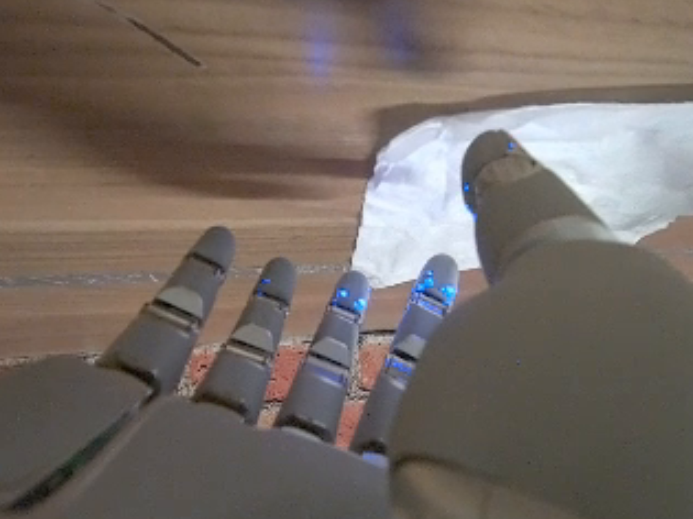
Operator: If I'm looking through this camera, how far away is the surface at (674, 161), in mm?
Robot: 226 millimetres
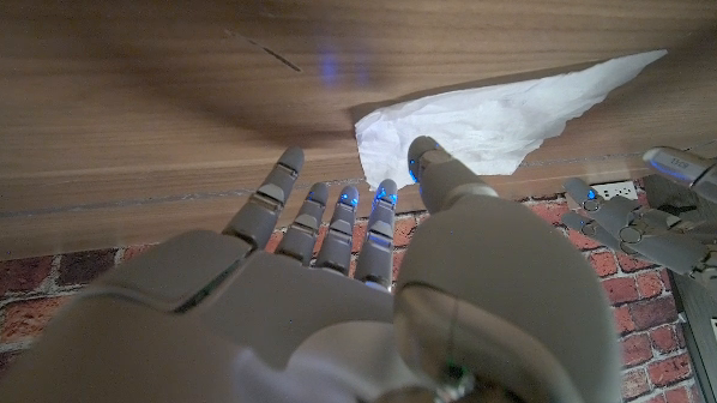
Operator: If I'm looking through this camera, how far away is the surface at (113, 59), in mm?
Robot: 112 millimetres
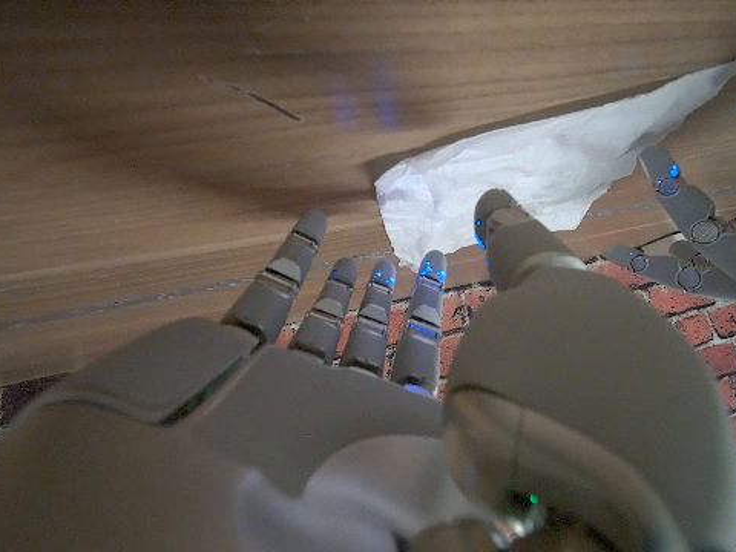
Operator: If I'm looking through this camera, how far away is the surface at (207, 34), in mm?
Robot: 102 millimetres
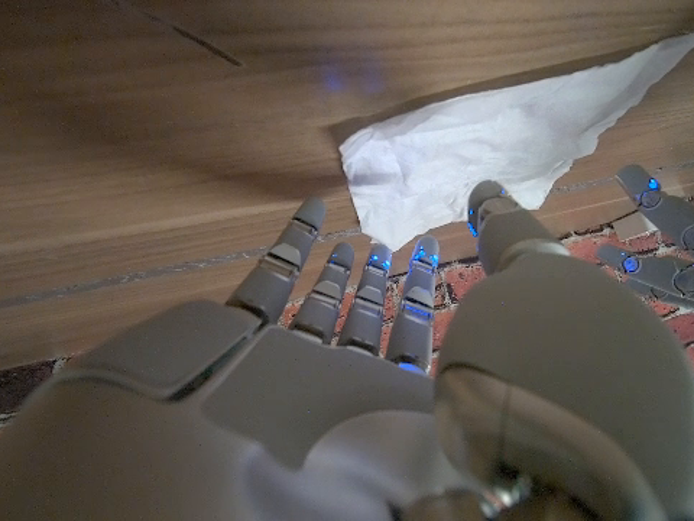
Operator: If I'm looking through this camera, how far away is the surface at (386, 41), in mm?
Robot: 121 millimetres
